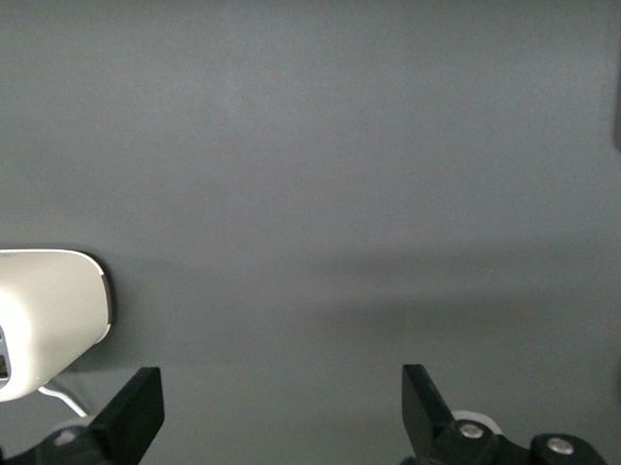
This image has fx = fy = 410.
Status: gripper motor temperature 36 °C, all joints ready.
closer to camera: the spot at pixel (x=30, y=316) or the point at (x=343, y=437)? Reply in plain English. For the spot at pixel (x=30, y=316) versus the point at (x=343, y=437), closer to the camera is the spot at pixel (x=30, y=316).
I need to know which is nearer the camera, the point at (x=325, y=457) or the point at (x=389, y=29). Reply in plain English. Checking the point at (x=325, y=457) against the point at (x=389, y=29), the one with less depth is the point at (x=389, y=29).
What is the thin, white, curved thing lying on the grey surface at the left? A cable or cord
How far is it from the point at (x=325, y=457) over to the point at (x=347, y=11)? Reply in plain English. Measured in 3D, the distance from the point at (x=325, y=457) to the point at (x=347, y=11) is 606 millimeters.
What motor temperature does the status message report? 36 °C
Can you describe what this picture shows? The view is mostly a plain grey surface with soft shadows. A smooth white object with rounded edges is partly in view at the left, with a thin white cord beside it. Two black gripper fingers with metal screws reach in from the bottom edge.
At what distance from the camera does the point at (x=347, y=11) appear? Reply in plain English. The image puts the point at (x=347, y=11) at a depth of 491 millimeters.
